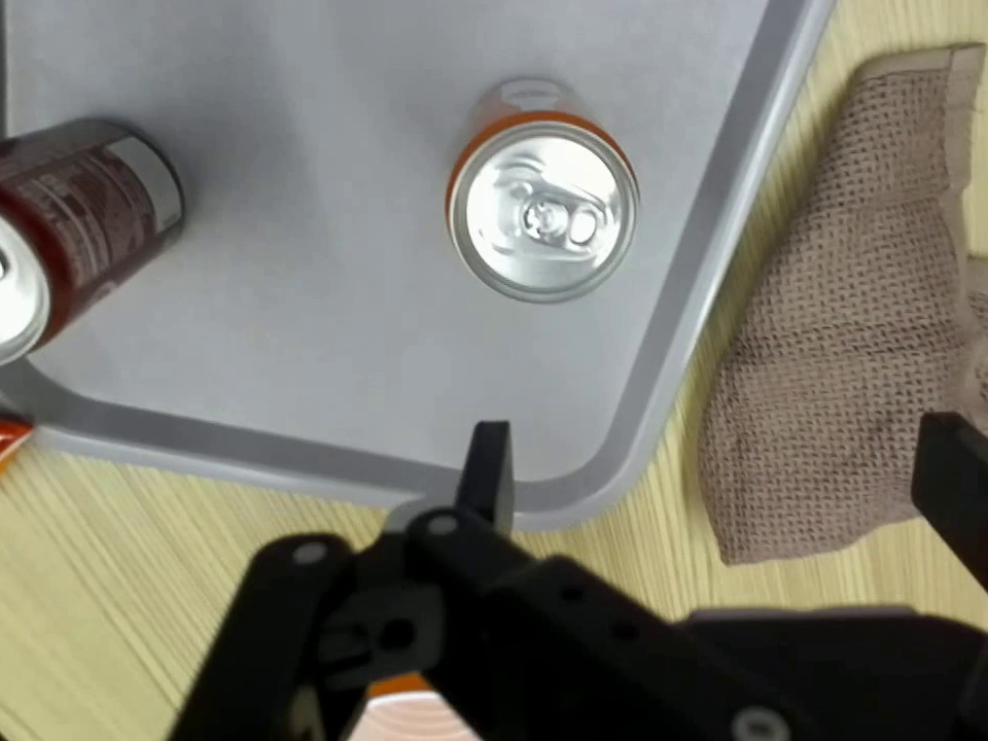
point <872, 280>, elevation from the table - 3.9 centimeters
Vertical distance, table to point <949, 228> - 1.9 centimeters
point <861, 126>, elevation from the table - 2.0 centimeters
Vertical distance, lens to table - 31.6 centimeters
